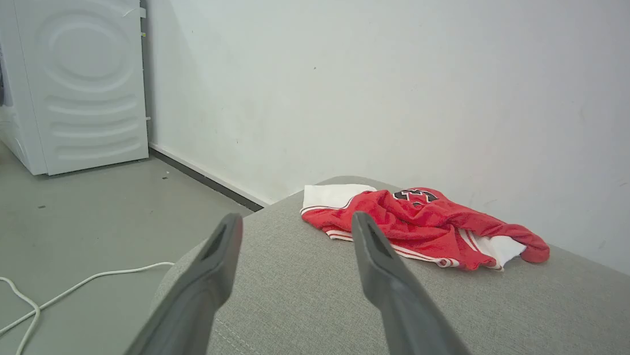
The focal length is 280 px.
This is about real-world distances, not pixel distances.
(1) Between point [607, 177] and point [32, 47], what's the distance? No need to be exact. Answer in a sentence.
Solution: The 3D distance between point [607, 177] and point [32, 47] comes to 1763 millimetres.
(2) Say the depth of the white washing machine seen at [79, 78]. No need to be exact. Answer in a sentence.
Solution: The depth of the white washing machine seen at [79, 78] is 1151 millimetres.
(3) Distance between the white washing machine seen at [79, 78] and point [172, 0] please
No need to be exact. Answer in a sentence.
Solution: The distance separating the white washing machine seen at [79, 78] and point [172, 0] is roughly 506 millimetres.
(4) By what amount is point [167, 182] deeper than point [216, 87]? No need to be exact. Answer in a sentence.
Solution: How much farther point [167, 182] is than point [216, 87] from the camera: 182 millimetres.
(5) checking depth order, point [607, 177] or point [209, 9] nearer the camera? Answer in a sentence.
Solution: In this photo, of point [607, 177] and point [209, 9], the one closer to the camera is point [607, 177].
